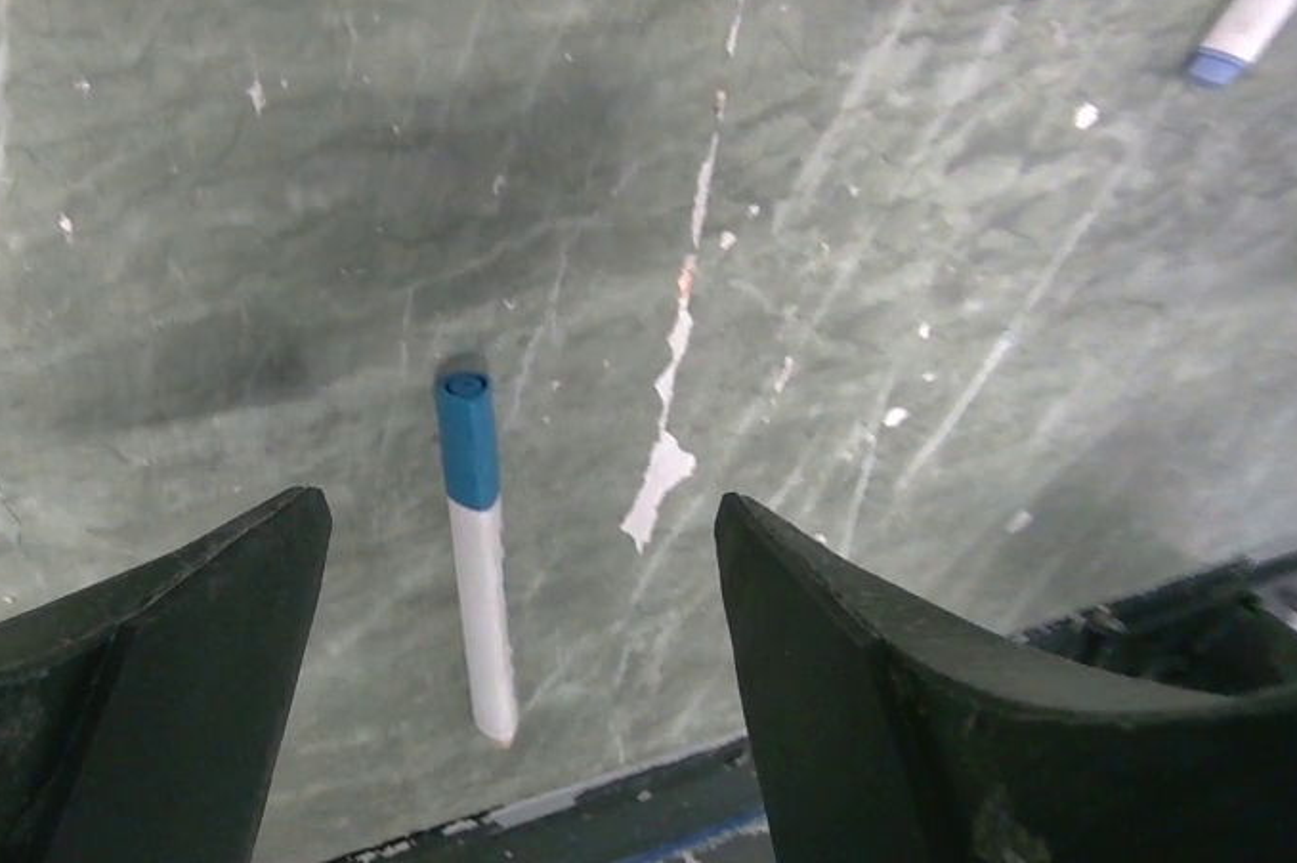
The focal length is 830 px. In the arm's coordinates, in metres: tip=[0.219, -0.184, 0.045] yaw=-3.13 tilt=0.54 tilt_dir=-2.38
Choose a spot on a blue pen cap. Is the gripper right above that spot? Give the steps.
Blue pen cap: at (463, 394)
Spot straight below the gripper: (461, 416)
Gap right in the picture ≈ 0.001 m
Gap up in the picture ≈ 0.004 m
Picture right, in the arm's axes = (cos(yaw), sin(yaw)) = (cos(-3.13), sin(-3.13)) = (-1.000, -0.012)
Picture up, in the arm's axes = (-sin(yaw), cos(yaw)) = (0.012, -1.000)
Move = gap right × picture right + gap up × picture up = 0.001 × (-1.000, -0.012) + 0.004 × (0.012, -1.000) = (-0.001, -0.004) m
Goal = tip + move = (0.219, -0.184) + (-0.001, -0.004) = (0.218, -0.188) m
Length of the move = √((-0.001)² + (-0.004)²) = 0.004 m
Lined up (within 0.02 m)? 0.004 < 0.02, so yes
